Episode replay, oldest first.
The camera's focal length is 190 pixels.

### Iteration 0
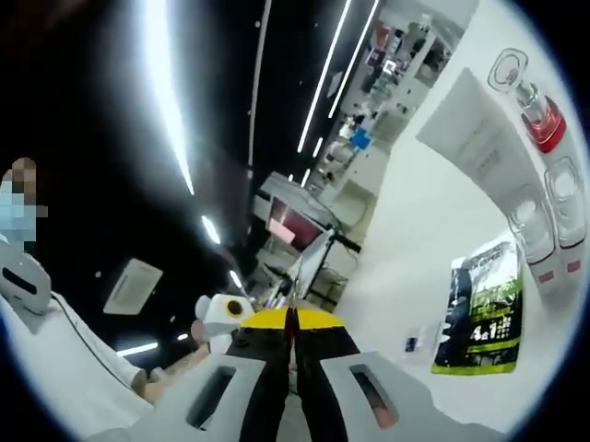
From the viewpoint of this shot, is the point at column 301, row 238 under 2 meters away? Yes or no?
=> Yes.
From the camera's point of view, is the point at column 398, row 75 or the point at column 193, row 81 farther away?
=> point at column 398, row 75
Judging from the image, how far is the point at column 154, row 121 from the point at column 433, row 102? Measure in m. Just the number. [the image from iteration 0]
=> 2.41

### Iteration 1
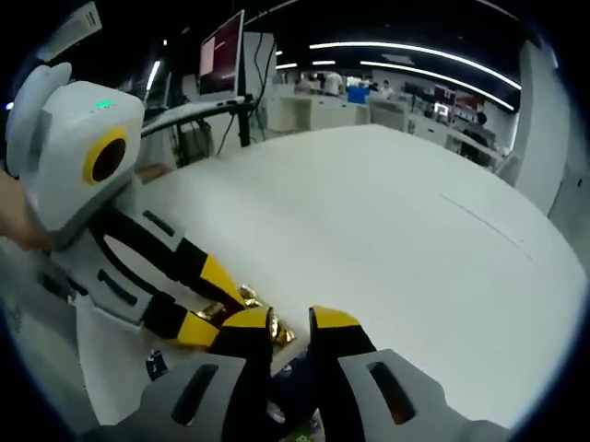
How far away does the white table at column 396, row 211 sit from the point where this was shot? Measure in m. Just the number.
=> 0.25
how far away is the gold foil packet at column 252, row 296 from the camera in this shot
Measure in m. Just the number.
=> 0.15

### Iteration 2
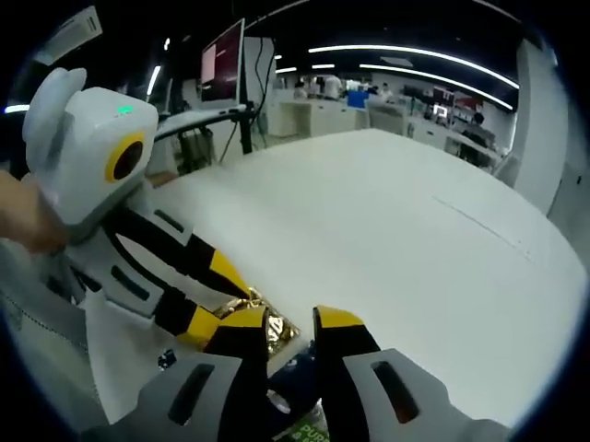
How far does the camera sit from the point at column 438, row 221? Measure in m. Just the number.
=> 0.25
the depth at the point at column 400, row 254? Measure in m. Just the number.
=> 0.20

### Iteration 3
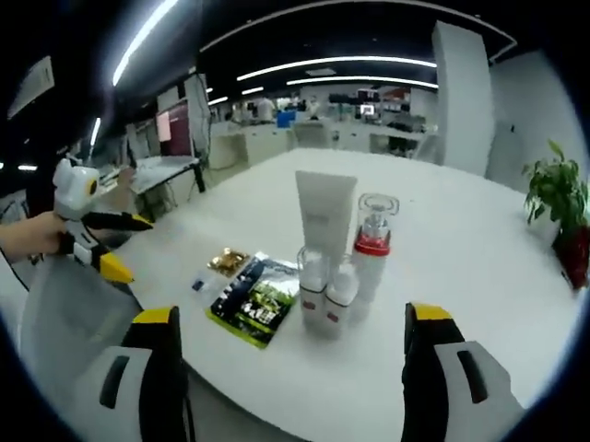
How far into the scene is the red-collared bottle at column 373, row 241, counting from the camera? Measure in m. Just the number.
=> 0.17
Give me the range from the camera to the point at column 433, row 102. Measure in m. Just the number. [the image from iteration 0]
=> 0.54
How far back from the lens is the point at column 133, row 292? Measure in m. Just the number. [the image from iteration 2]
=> 0.08
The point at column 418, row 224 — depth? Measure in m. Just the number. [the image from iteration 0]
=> 0.38
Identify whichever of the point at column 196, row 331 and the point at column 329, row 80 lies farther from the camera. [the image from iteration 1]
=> point at column 329, row 80
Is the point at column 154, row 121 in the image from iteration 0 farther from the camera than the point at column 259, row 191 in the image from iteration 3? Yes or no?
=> Yes.
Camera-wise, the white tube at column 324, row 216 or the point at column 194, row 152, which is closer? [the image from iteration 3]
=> white tube at column 324, row 216
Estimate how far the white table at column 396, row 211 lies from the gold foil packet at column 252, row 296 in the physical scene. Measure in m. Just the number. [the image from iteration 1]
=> 0.22
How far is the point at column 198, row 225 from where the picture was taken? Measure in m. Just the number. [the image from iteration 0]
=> 3.32
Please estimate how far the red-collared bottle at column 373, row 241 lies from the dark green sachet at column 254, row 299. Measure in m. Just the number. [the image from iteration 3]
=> 0.20
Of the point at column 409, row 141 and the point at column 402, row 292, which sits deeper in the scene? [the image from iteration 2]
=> point at column 409, row 141
